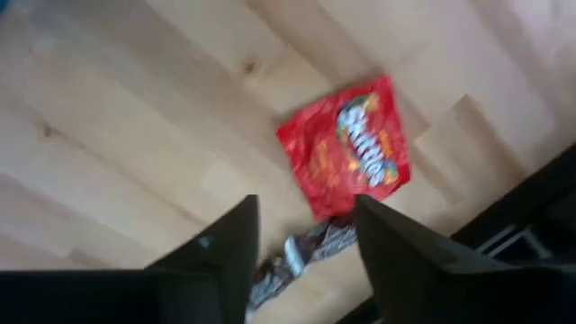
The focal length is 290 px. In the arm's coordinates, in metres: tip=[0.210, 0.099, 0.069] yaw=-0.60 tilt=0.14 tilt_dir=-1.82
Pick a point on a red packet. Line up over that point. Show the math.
Red packet: pixel (343, 142)
Spot straight below the gripper: (297, 129)
Gap right in the picture ≈ 0.028 m
Gap up in the picture ≈ -0.010 m
Picture right, in the arm's axes = (cos(yaw), sin(yaw)) = (cos(-0.60), sin(-0.60)) = (0.825, -0.565)
Picture up, in the arm's axes = (-sin(yaw), cos(yaw)) = (0.565, 0.825)
Move = gap right * picture right + gap up * picture up = 0.028 * (0.825, -0.565) + (-0.010) * (0.565, 0.825) = (0.017, -0.024) m
Goal = tip + move = (0.210, 0.099) + (0.017, -0.024) = (0.227, 0.075) m
Length of the move = sqrt(0.017^2 + (-0.024)^2) = 0.029 m
Lined up already (within 0.02 m)? 0.029 >= 0.02, so no
